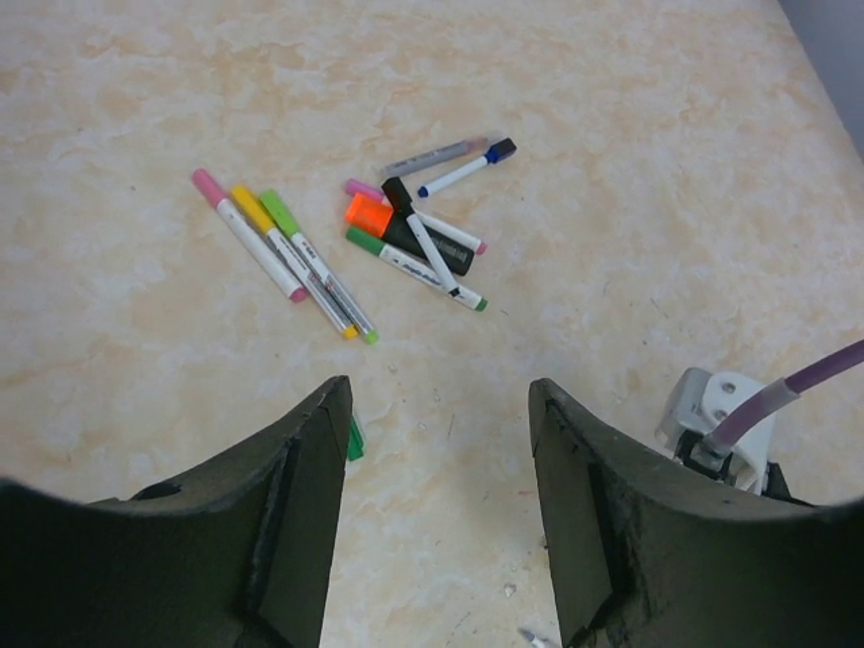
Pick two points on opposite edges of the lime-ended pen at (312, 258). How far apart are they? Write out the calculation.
True size ~ 14.0 cm
Edge pixels: (264, 192), (374, 342)
Size in the image = sqrt((374 - 264)**2 + (342 - 192)**2) = 186 px
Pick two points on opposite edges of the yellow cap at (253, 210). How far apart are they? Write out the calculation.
True size ~ 4.1 cm
Edge pixels: (235, 187), (269, 229)
Size in the image = sqrt((269 - 235)**2 + (229 - 187)**2) = 54 px
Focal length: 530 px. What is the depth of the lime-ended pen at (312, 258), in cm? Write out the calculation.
Depth = focal length * true size / size in the image = 530 * 14.0 / 186 = 39.9 cm
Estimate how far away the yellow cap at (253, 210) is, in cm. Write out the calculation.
Depth = focal length * true size / size in the image = 530 * 4.1 / 54 = 40.2 cm
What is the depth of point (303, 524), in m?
0.10
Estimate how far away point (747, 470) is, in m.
0.24
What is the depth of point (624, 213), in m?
0.50
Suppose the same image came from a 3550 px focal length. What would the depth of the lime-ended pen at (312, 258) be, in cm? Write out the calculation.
Depth = focal length * true size / size in the image = 3550 * 14.0 / 186 = 267.2 cm
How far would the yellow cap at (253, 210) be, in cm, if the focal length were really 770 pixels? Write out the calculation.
Depth = focal length * true size / size in the image = 770 * 4.1 / 54 = 58.5 cm
